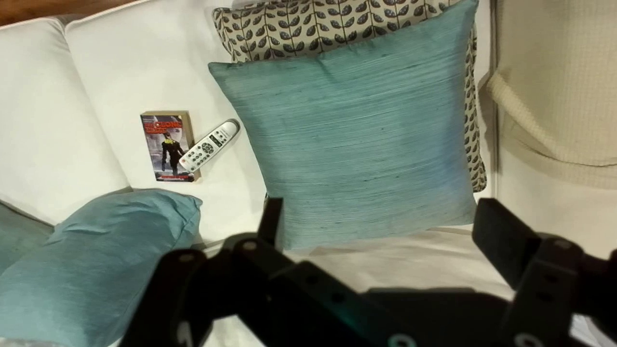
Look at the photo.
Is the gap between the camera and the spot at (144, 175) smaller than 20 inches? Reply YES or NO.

NO

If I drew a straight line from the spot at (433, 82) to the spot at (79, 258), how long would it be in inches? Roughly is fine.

31 inches

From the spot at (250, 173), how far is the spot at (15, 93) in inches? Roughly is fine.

25 inches

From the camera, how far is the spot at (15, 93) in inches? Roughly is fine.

35 inches

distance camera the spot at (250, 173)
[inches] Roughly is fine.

34 inches

